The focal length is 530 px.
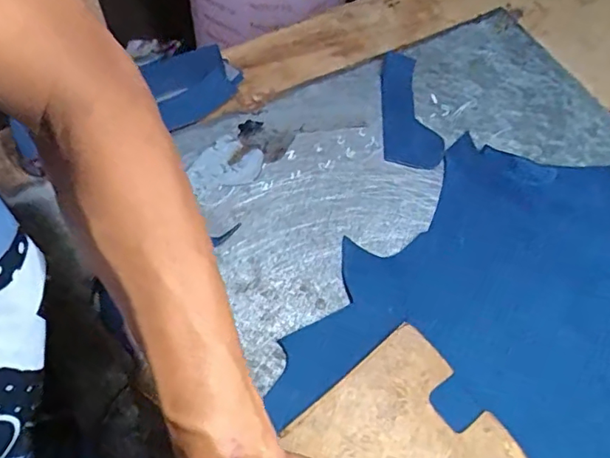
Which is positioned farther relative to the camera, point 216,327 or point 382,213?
point 382,213

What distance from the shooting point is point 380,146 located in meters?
0.560

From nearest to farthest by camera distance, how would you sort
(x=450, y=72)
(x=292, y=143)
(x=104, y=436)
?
1. (x=104, y=436)
2. (x=292, y=143)
3. (x=450, y=72)

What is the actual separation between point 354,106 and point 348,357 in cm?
27.1

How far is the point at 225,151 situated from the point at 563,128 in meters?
0.372

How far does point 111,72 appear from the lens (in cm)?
27.5

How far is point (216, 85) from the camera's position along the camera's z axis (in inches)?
22.05

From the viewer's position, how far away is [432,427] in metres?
0.425

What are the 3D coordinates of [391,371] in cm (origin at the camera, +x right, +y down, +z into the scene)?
(7.2, 11.8, 44.3)

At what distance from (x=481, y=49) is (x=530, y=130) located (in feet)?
0.392

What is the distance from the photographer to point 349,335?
456mm

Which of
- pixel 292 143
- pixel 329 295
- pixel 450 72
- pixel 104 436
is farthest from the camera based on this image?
pixel 450 72

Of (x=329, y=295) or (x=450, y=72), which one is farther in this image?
(x=450, y=72)

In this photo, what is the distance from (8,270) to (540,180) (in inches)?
19.43

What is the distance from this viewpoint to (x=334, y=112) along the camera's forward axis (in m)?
0.568

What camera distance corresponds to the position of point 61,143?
26.9 centimetres

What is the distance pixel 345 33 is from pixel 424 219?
25.5 centimetres

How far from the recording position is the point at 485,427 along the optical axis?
1.403 feet

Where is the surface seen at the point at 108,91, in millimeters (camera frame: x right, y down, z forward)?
(-100, -70, 270)

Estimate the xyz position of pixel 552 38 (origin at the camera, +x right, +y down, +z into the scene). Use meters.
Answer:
(0.311, -0.241, 0.671)

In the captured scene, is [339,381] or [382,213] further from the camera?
[382,213]

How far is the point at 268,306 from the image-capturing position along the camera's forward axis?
46.3 centimetres

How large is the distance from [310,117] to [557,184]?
267 millimetres
